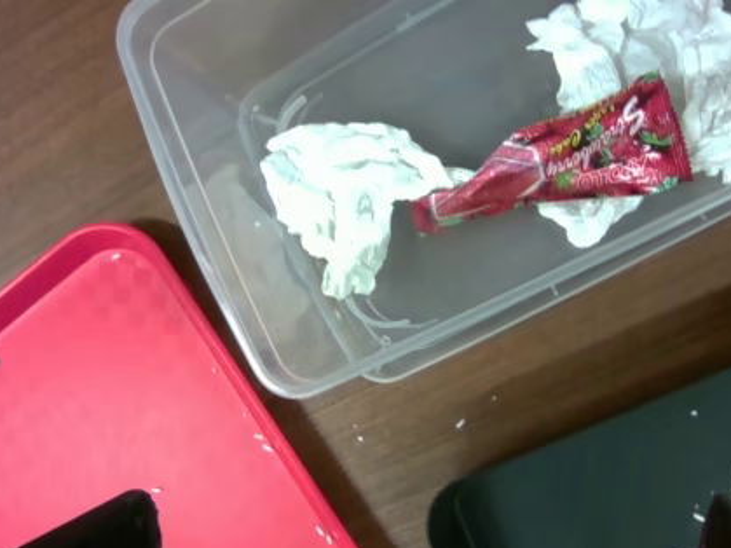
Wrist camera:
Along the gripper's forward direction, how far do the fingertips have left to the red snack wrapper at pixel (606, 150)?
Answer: 207 millimeters
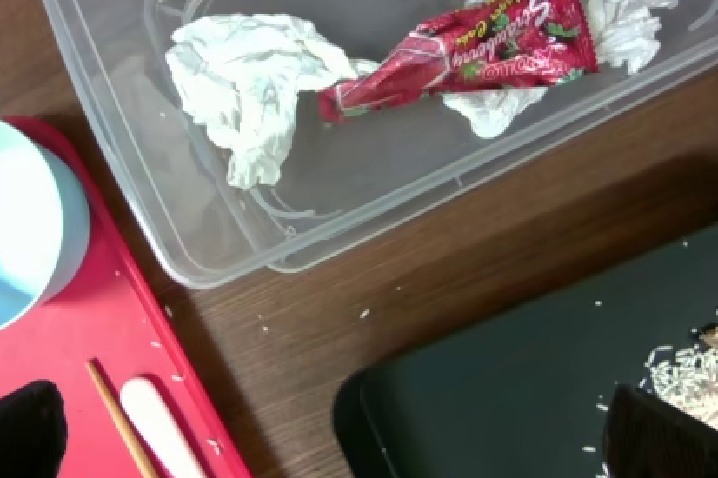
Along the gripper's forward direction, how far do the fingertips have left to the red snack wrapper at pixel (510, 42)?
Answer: 207 millimeters
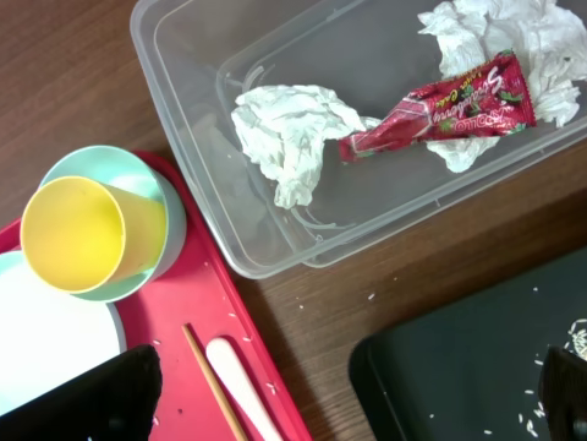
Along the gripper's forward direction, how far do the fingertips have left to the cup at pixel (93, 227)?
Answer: 187 millimeters
